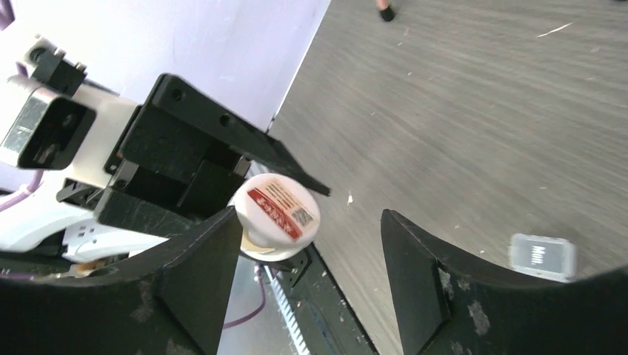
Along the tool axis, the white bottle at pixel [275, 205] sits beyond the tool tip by 1 cm.
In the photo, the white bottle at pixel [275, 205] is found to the left of the gripper.
